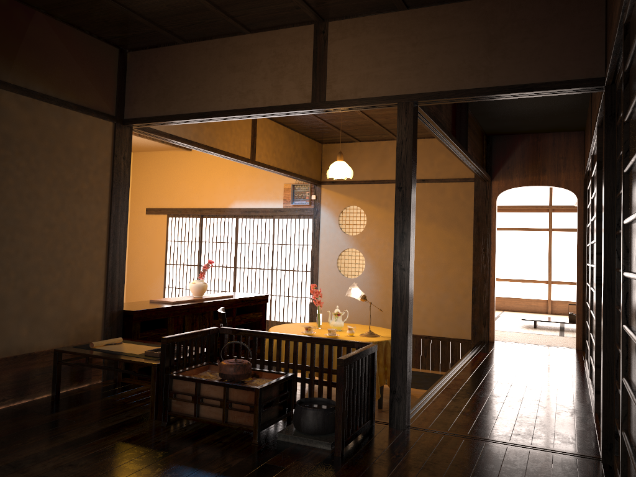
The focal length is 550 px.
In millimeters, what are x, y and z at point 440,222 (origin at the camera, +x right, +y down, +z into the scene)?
(1601, 1, 7187)

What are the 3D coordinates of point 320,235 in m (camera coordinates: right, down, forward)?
(0.03, 0.18, 7.88)

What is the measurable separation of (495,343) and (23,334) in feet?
17.1

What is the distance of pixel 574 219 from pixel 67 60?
1338 cm

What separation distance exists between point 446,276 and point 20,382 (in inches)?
199

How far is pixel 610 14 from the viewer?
278cm

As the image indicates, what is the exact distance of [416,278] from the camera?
286 inches

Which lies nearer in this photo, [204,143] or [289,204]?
[204,143]

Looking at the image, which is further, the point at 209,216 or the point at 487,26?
the point at 209,216

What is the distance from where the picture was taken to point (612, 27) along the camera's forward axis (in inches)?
104

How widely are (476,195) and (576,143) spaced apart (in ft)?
4.29

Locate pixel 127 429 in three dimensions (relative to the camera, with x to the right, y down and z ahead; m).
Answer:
(-1.09, 1.18, 3.15)

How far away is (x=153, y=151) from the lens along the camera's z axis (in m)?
9.23

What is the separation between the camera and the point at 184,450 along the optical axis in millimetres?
2851

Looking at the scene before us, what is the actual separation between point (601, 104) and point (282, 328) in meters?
3.54

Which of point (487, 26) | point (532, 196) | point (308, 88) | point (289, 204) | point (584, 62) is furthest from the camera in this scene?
point (532, 196)

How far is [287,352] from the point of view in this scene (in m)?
3.63

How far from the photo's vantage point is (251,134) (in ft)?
20.2

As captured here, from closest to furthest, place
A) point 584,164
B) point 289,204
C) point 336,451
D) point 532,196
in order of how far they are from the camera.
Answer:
1. point 336,451
2. point 584,164
3. point 289,204
4. point 532,196

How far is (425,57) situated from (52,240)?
9.12ft

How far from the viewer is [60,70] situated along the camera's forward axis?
152 inches

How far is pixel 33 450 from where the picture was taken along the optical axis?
2782 mm

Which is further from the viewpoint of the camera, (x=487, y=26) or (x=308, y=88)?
(x=308, y=88)
